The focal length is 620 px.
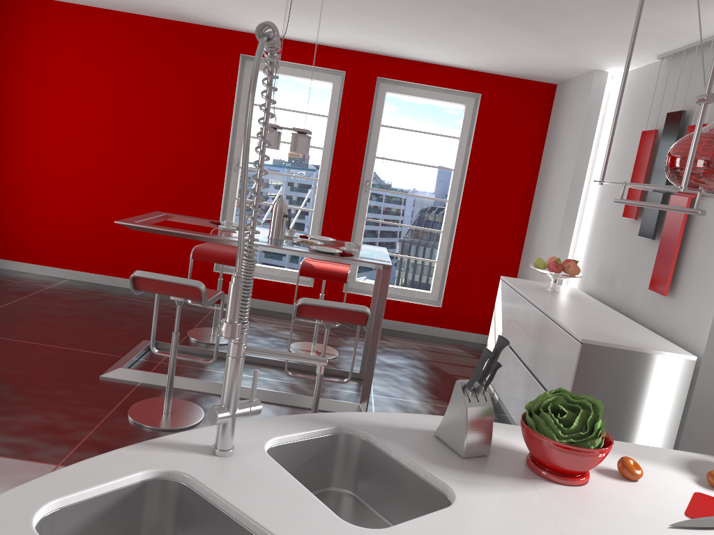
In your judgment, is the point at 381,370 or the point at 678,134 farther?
the point at 381,370

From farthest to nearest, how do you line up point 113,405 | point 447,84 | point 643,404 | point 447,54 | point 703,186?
point 447,84 → point 447,54 → point 113,405 → point 643,404 → point 703,186

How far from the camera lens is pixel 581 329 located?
11.1ft

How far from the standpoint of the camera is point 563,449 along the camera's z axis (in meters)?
1.48

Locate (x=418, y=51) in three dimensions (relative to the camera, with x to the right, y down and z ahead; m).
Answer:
(0.53, -1.87, 5.37)

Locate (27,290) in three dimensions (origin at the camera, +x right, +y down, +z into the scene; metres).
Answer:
(-2.94, 0.21, 5.51)

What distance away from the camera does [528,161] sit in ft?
19.6

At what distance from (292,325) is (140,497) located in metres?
2.31

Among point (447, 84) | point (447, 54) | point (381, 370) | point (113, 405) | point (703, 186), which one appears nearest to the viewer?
point (703, 186)

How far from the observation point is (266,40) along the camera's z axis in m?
1.10

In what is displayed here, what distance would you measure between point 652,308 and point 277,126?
2.61 meters

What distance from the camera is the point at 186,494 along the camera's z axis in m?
1.29

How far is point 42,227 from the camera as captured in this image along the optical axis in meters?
6.07

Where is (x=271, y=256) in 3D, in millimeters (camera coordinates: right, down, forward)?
(-862, -109, 6241)

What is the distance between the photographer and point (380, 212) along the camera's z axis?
243 inches

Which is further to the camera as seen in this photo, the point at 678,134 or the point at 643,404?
the point at 678,134

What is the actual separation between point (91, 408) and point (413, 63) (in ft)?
13.5

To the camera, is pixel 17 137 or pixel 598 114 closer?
pixel 598 114

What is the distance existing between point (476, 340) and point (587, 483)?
4.73 metres

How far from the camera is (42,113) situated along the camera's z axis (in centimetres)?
589

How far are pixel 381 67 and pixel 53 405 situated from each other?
4049 mm

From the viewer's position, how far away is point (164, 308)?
5644 millimetres

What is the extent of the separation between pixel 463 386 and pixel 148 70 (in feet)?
17.2
